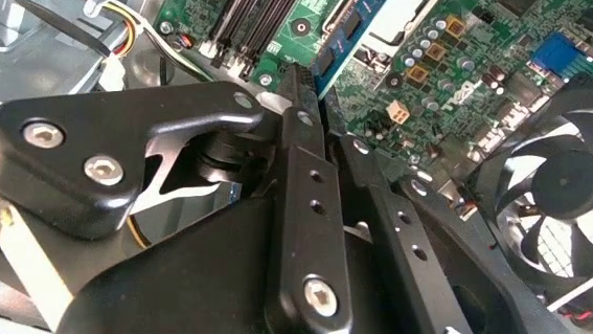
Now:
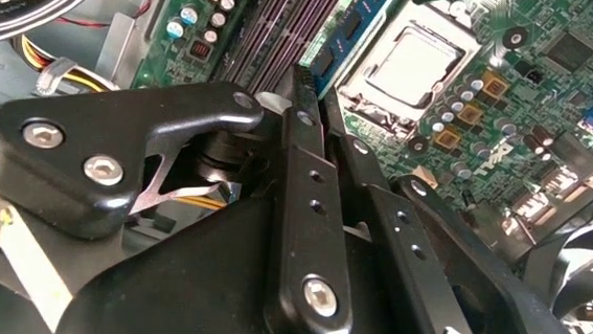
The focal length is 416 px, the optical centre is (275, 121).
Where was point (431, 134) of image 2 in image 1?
[404, 70]
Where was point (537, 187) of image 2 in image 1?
[495, 123]
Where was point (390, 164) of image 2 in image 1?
[371, 98]
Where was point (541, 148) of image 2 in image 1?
[495, 83]
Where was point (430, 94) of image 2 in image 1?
[402, 33]
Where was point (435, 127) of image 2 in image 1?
[407, 62]
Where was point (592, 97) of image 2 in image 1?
[537, 40]
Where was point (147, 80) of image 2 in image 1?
[169, 16]
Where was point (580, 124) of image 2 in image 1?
[528, 64]
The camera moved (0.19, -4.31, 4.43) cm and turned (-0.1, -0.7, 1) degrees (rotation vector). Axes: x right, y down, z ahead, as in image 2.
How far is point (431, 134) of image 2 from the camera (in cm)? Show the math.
Same point in image 1: (404, 70)
Lens distortion: small
Without the rotation = (404, 70) rotated by (0.1, 0.7, -1) degrees = (409, 67)
Parallax in y = 67 - 134 = -67 px
Pixels from centre = 67 - 121 = -54 px
Depth = (focal length × move down - pixels from centre × move ahead) / parallax = (416 × (-4.31) - (-54) × 4.43) / (-67) = (-1792.96 - (-239.22)) / (-67) = -1553.74 / (-67) = 23.2 cm
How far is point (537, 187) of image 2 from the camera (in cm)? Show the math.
Same point in image 1: (495, 123)
Lens distortion: small
Without the rotation = (495, 123) rotated by (0.1, 0.7, -1) degrees = (502, 118)
Parallax in y = 118 - 187 = -69 px
Pixels from centre = 118 - 121 = -3 px
Depth = (focal length × move down - pixels from centre × move ahead) / parallax = (416 × (-4.31) - (-3) × 4.43) / (-69) = (-1792.96 - (-13.29)) / (-69) = -1779.67 / (-69) = 25.8 cm
